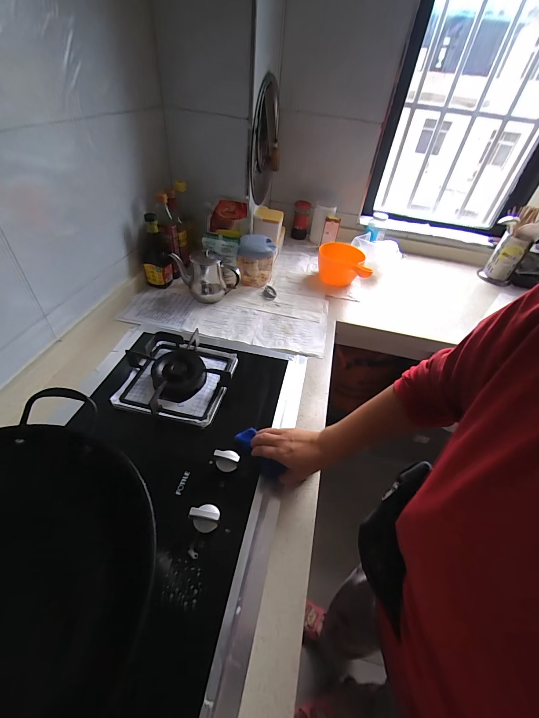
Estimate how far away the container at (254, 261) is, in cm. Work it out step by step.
Edges: (256, 234), (256, 288)
Real size ≈ 16.7 cm
Size in pixels = 288 - 234 = 54 px
Focal length ≈ 310 px
Depth = focal length · real size / size in pixels = 310 · 16.7 / 54 = 95.9 cm
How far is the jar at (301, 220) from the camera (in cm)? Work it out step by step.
Edges: (304, 200), (298, 240)
Real size ≈ 16.3 cm
Size in pixels = √((304 - 298)² + (240 - 200)²) = 40 px
Depth = focal length · real size / size in pixels = 310 · 16.3 / 40 = 126.3 cm
